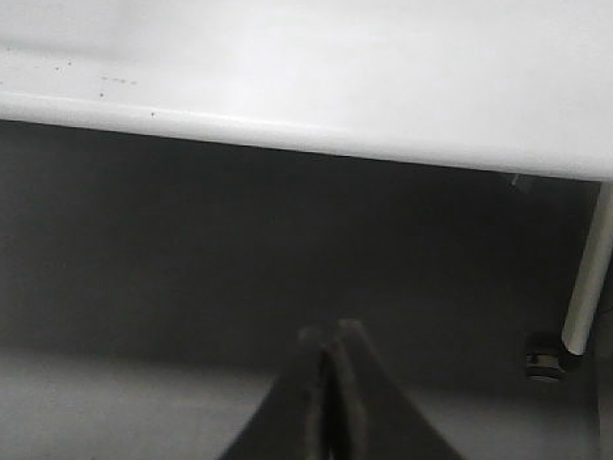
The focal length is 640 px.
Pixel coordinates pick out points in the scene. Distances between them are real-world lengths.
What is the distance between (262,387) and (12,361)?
1.293ft

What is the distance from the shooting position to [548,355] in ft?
3.385

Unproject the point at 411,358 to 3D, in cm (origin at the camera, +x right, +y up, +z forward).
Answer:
(17.0, -20.6, 104.8)

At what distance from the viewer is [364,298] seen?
3.521 feet

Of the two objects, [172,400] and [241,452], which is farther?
[172,400]

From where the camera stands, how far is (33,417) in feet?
3.333

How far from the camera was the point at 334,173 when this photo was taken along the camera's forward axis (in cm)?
113.1

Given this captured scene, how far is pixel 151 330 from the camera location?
105.6cm

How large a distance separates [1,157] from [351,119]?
94.3 centimetres

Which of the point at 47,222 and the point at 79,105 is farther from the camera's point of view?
the point at 47,222

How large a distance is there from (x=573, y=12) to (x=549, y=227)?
2.484ft

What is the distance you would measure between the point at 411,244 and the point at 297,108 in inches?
29.47

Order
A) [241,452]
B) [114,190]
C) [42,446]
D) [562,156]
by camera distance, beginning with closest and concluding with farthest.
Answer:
1. [241,452]
2. [562,156]
3. [42,446]
4. [114,190]

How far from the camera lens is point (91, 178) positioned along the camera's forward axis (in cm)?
112.7

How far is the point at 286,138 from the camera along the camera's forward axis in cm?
37.9

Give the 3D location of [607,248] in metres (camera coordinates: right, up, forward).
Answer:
(0.408, -0.025, 0.873)

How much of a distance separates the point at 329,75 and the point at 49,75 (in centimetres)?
16.5

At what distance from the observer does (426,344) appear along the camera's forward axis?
1.054 metres

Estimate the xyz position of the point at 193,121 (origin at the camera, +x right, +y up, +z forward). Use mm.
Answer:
(-66, 64, 377)

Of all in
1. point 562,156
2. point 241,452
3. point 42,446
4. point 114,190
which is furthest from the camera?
point 114,190

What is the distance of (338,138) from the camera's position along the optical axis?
1.237ft

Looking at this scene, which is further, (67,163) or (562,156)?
(67,163)

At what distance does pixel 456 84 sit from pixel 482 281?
74.5cm
